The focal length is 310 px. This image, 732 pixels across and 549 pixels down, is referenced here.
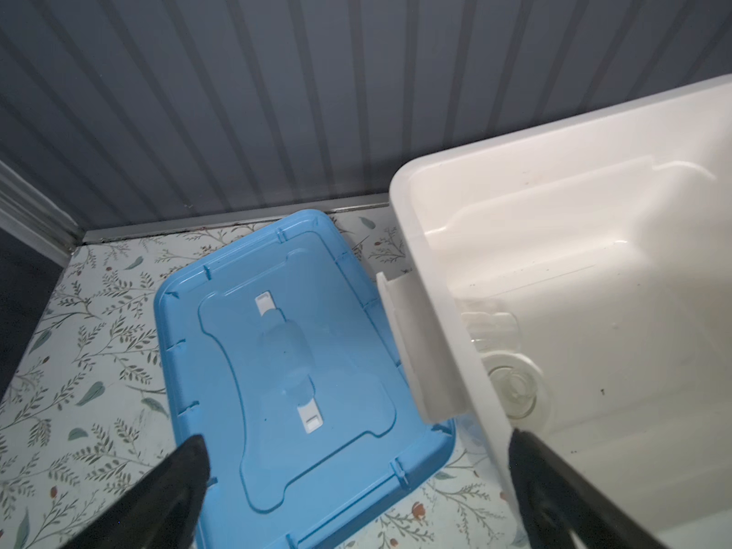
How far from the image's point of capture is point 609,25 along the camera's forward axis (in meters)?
0.330

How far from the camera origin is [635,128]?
0.857 ft

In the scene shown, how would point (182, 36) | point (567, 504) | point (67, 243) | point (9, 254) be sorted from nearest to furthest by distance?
point (567, 504)
point (182, 36)
point (9, 254)
point (67, 243)

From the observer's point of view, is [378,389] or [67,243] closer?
[378,389]

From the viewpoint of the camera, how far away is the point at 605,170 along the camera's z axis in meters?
0.290

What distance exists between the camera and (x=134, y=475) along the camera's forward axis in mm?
299

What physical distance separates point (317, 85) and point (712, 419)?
0.500 m

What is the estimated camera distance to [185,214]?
0.494 metres

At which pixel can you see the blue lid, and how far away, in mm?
(290,362), 337 mm

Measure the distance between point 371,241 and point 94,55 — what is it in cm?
34.7

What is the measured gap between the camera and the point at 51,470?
30.6cm

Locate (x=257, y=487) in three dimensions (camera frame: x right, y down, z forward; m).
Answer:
(-0.100, 0.185, 0.283)

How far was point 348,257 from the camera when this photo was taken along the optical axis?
1.313 ft

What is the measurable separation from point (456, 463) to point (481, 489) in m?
0.026

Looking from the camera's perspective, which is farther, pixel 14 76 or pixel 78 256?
pixel 78 256

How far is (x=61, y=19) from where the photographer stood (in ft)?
0.927

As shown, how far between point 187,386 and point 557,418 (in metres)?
0.380

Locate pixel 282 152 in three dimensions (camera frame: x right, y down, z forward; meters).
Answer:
(-0.114, -0.155, 0.418)

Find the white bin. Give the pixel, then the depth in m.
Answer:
[442,304], 0.174 m
